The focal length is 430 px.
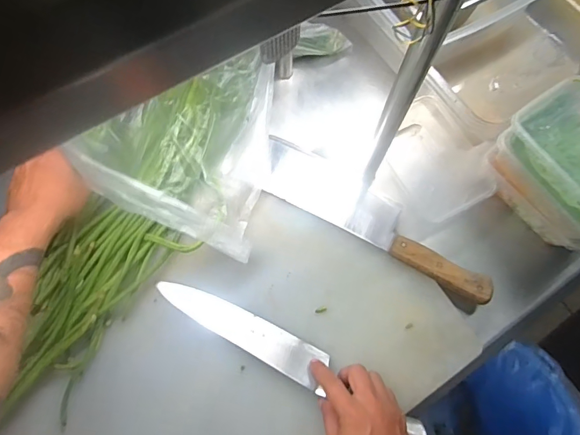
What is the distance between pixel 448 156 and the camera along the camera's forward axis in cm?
64.9

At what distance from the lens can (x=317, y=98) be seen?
0.669 m

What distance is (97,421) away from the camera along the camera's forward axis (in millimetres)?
537

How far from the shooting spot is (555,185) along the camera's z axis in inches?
19.42

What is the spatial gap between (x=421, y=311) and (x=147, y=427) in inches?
14.36

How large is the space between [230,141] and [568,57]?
573mm

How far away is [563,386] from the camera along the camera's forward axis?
2.954 feet

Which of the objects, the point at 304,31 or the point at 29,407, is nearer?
the point at 29,407

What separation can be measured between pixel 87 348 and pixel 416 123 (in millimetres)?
552

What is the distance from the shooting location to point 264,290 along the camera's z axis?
57.4cm

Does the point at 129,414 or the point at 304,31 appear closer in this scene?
the point at 129,414

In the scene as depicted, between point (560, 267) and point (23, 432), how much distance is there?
70.1cm

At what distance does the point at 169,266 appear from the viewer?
57.1cm

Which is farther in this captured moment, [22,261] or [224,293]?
[224,293]

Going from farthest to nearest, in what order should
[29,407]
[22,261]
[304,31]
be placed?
[304,31]
[29,407]
[22,261]

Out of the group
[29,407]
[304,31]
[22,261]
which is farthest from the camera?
[304,31]

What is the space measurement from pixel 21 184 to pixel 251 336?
330 mm

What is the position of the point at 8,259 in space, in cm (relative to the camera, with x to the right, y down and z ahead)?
(-26.5, 3.8, 41.5)

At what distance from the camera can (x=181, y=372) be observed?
21.79 inches

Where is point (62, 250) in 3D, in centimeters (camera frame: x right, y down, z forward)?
(-28.8, 4.0, 55.5)

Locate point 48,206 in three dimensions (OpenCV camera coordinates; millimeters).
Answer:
(-261, -14, 470)

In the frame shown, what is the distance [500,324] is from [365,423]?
24.4 centimetres

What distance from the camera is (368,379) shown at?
0.499 meters
